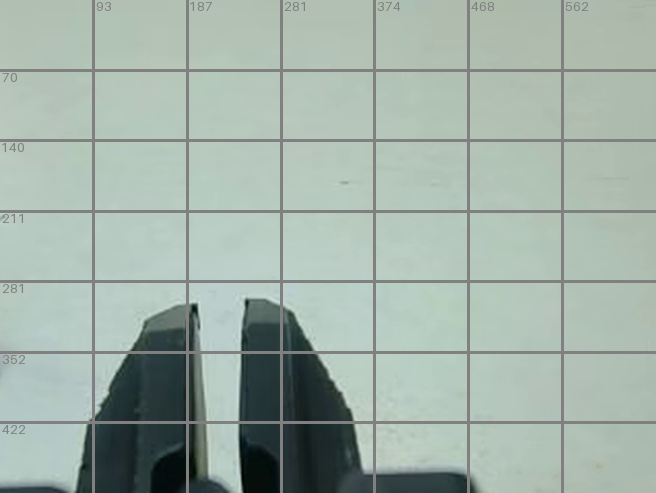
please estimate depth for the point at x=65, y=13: 19.3 in
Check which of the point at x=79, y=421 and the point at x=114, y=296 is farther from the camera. the point at x=114, y=296
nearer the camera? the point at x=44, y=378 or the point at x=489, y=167 the point at x=44, y=378
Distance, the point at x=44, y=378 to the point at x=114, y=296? 1.6 in
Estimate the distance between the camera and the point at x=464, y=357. 7.4 in
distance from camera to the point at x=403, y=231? 9.7 in
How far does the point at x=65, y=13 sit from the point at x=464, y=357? 17.6 in
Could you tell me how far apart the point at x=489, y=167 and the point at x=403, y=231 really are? 2.9 in
